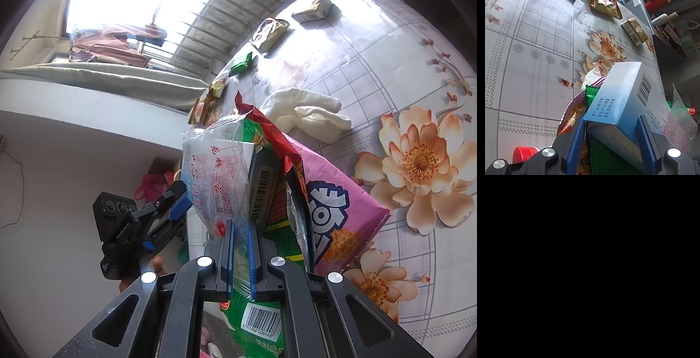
Say the depth of the blue box located at (624, 99). [cm] Roughly is fine.
Answer:
12 centimetres
How far away from the viewer does the spot at (597, 62) sit? [cm] Roughly is fine.
Answer:
30 centimetres
the depth at the spot at (691, 15)? [cm] Roughly is fine.
Answer:
107 centimetres
If I drew a straight line from the spot at (597, 62) to the blue box located at (624, 99), how long would it be? [cm] Roughly is fine.
Answer:
19 centimetres
I'd like the distance from the camera to the spot at (673, 59). [cm] Roughly is fine.
Answer:
113 centimetres
Is the spot at (486, 7) more remote from the camera than the spot at (523, 10)? (yes/no)
Answer:
no
Where along the depth axis is the spot at (531, 49), counting from the camera? [cm] Roughly is fine.
Answer:
22 centimetres
Checking: how far is the spot at (637, 56) from my camera right now? [cm] Roughly is fine.
Answer:
42 centimetres
